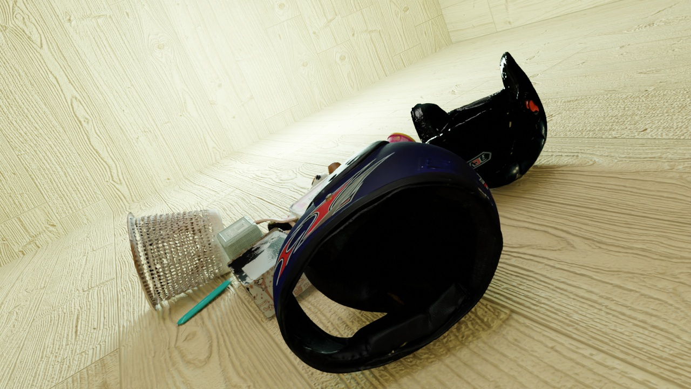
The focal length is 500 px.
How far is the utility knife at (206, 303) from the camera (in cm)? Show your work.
Opposite edges: (178, 325), (231, 280)
Physical span across the line of sight ≈ 14.6 cm
Span in pixels = sqrt((231 - 178)^2 + (325 - 280)^2) = 70 px
Distance from the camera = focal length * physical span / span in pixels = 500 * 14.6 / 70 = 104.3 cm
